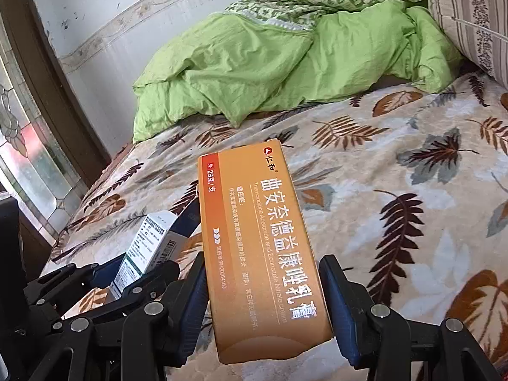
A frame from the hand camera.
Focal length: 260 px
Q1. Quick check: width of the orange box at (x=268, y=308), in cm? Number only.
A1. 4.5

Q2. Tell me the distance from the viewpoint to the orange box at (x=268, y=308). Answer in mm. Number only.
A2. 93

